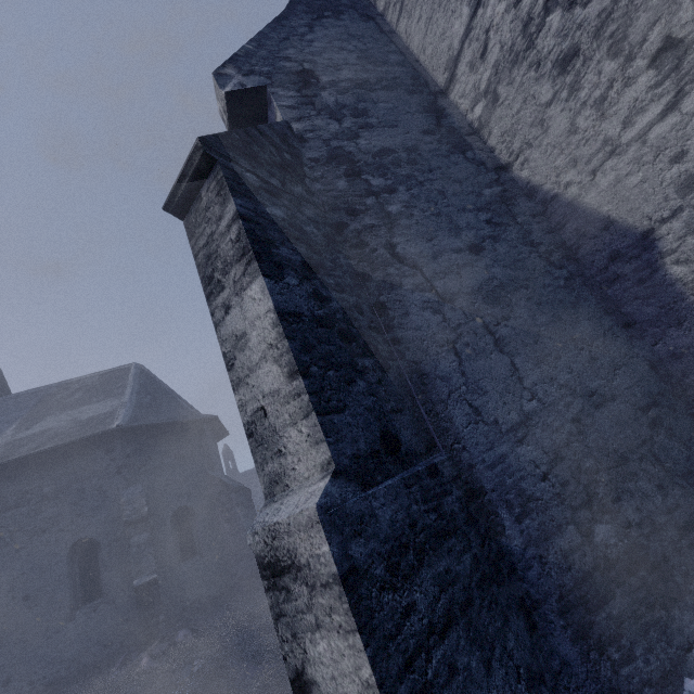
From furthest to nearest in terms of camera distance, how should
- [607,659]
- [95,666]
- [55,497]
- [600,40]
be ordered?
[55,497]
[95,666]
[600,40]
[607,659]

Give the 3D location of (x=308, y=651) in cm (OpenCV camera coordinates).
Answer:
(-17, 135, 154)

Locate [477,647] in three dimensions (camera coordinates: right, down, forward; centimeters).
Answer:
(66, 151, 174)

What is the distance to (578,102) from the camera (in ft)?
10.8

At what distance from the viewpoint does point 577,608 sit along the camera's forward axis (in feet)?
7.43

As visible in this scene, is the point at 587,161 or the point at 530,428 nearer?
the point at 530,428

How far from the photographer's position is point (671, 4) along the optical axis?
8.37 ft

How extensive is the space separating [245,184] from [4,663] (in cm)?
1531

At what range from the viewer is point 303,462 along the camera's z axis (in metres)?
1.86

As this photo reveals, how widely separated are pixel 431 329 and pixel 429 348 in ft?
0.64

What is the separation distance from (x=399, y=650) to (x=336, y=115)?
193 inches

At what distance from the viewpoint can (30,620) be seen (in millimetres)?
10281

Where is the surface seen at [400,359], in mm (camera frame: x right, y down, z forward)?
(443, 103, 2861)

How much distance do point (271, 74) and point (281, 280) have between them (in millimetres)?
3660

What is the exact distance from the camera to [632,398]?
303 centimetres

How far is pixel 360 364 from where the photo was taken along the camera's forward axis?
2402mm

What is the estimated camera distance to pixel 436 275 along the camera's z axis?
3.32m

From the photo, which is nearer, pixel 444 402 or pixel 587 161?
pixel 444 402

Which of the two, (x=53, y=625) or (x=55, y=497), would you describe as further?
(x=55, y=497)

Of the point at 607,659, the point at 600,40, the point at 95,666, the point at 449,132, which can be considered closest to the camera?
the point at 607,659

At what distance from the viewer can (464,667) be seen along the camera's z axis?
5.31ft

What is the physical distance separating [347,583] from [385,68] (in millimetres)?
5967

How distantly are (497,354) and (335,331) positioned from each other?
1.55 meters
